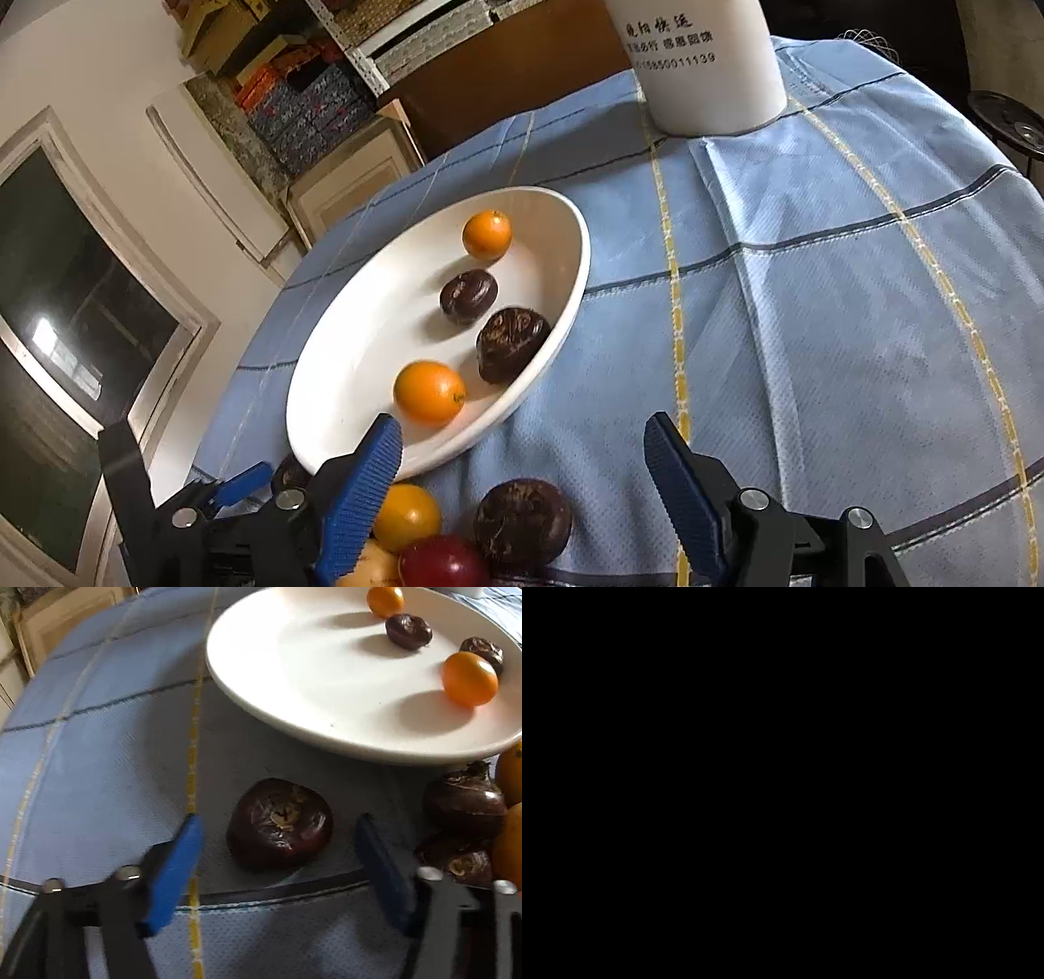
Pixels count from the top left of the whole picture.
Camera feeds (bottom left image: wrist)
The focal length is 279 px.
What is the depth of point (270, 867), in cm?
10.5
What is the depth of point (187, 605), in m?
0.348
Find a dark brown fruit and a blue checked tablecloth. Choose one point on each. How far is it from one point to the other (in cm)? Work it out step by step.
Dark brown fruit: pixel (280, 829), depth ≈ 10.6 cm
Blue checked tablecloth: pixel (101, 768), depth ≈ 16.7 cm
Offset in the image plane ≈ 12.6 cm
Depth offset = 16.7 - 10.6 = 6.1 cm
Straight-line distance = √(offset in the image plane² + depth offset²) = √(12.6² + 6.1²) = 14.0 cm
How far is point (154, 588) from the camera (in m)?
0.449
